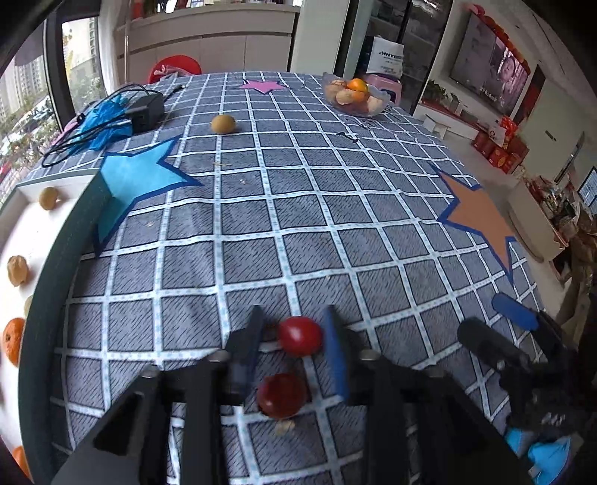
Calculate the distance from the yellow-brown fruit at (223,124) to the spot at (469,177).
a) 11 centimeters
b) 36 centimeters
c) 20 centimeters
b
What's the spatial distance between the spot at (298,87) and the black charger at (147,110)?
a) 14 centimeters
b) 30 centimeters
b
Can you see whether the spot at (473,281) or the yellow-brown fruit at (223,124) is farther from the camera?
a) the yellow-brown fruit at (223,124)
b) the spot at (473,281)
a
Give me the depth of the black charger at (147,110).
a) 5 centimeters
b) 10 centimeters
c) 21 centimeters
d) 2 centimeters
c
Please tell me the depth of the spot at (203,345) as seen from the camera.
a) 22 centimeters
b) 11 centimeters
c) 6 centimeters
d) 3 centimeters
b
